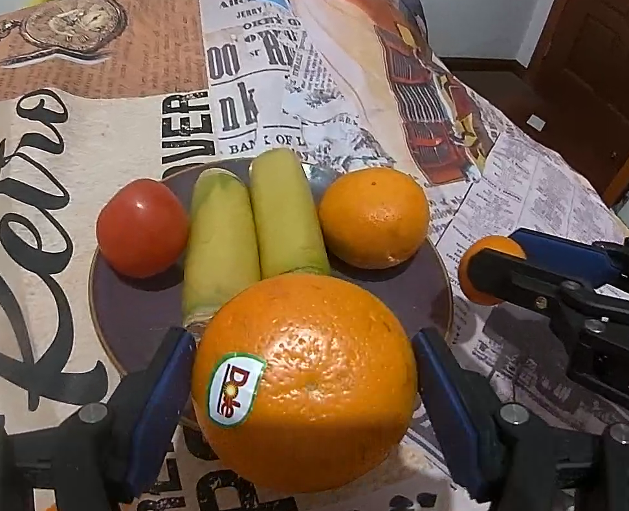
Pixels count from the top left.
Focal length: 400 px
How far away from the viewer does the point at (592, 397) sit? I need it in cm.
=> Depth: 19.5 cm.
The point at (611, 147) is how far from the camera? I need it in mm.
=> Roughly 1472 mm.
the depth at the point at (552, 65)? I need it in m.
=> Estimated at 1.609 m.
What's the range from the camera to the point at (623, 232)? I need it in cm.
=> Roughly 30.2 cm from the viewpoint.
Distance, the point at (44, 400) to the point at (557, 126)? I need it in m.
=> It comes to 2.061 m.
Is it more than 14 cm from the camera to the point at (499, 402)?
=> no
